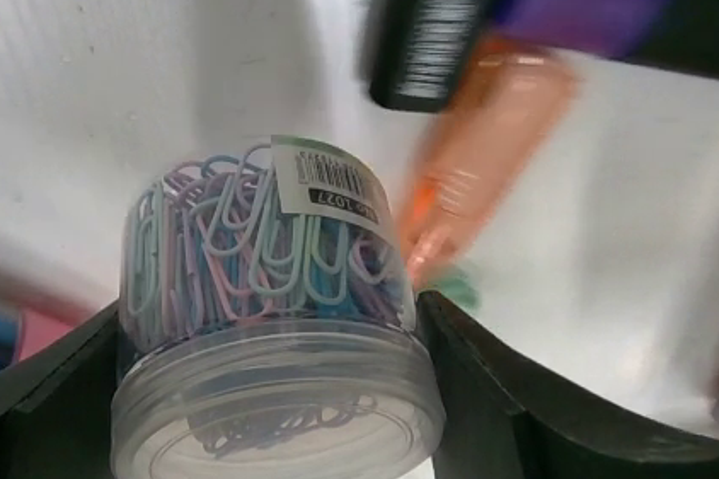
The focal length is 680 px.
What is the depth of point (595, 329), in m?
0.264
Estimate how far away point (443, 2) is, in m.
0.148
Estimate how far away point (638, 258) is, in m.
0.238
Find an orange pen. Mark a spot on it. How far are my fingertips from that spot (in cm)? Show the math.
Where the fingertips would meet: at (284, 308), depth ≈ 14.9 cm
Orange pen: at (515, 92), depth ≈ 16.7 cm
Forward = object depth - fingertip depth = 16.7 - 14.9 = 1.8 cm
Right of the fingertips ≈ 5.7 cm
Down from the fingertips ≈ -5.1 cm
Total distance = √(forward² + right² + down²) = √(1.8² + 5.7² + (-5.1)²) = 7.9 cm
